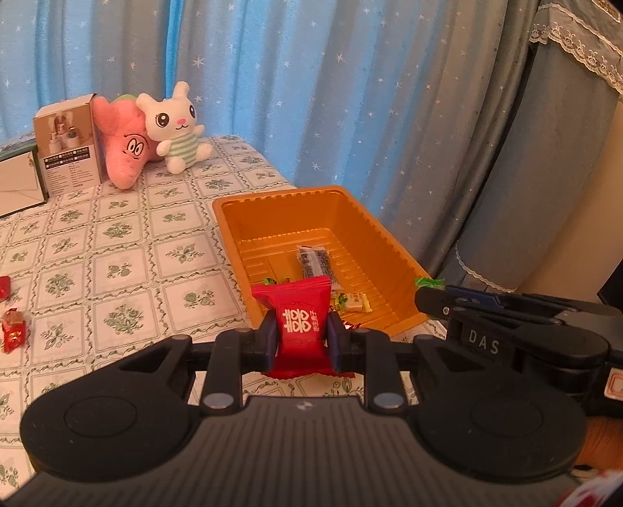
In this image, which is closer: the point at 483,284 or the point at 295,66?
The point at 295,66 is closer to the camera.
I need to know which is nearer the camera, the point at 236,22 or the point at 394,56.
That would be the point at 236,22.
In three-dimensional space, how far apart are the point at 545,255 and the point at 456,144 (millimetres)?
They're about 644 mm apart.
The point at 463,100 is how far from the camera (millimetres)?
About 852 mm.
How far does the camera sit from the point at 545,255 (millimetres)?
957 mm from the camera.
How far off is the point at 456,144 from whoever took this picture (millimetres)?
That's 955 mm.
